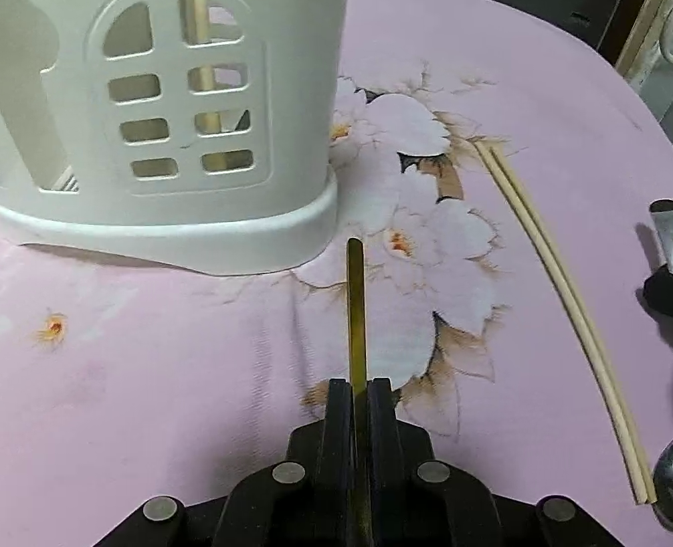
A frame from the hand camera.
Say the depth of the surface at [341, 489]. Use millimetres. Answer in a sentence.
The surface at [341, 489] appears at a camera distance of 73 millimetres.
Which one is less deep in the scene, the surface at [572, 269] or the surface at [306, 368]? Answer in a sentence.
Depth-wise, of the surface at [572, 269] and the surface at [306, 368], the nearer is the surface at [306, 368].
Judging by depth only, is the surface at [292, 525] nearer to the viewer than the surface at [263, 321]?
yes
Find the depth of the surface at [163, 334]. Use millimetres. Answer in a sentence.
Along the camera's viewing axis, the surface at [163, 334] is 134 millimetres out.
How far does the camera sit from the surface at [642, 235] in millimetres? Answer in a sentence.
The photo places the surface at [642, 235] at a depth of 181 millimetres.
